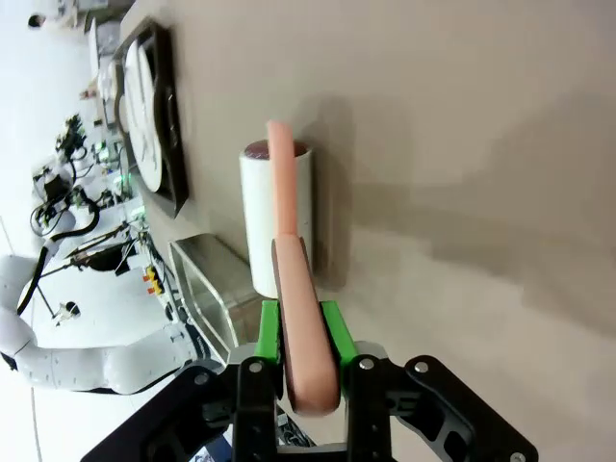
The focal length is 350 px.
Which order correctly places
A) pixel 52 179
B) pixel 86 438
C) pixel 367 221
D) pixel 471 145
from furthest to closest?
pixel 86 438 → pixel 52 179 → pixel 367 221 → pixel 471 145

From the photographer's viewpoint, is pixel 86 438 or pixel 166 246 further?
pixel 86 438

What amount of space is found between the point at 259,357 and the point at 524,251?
0.116 m

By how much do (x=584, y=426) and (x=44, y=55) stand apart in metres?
4.544

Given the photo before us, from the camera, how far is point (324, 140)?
0.700 feet

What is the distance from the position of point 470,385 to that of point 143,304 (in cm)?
394.2

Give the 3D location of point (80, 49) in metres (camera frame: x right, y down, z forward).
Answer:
(-2.634, -2.159, 2.992)

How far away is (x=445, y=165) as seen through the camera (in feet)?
0.499

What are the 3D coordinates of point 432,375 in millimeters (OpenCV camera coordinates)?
(40, 45, 102)

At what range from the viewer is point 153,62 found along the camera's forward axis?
408 mm

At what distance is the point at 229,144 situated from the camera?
0.322m

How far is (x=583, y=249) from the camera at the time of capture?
108 millimetres

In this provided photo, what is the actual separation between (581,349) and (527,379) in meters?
0.036

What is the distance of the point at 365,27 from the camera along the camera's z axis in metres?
0.158

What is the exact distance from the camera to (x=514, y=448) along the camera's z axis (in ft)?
0.231

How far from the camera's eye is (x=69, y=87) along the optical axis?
3.108 meters

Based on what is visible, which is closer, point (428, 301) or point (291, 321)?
point (291, 321)
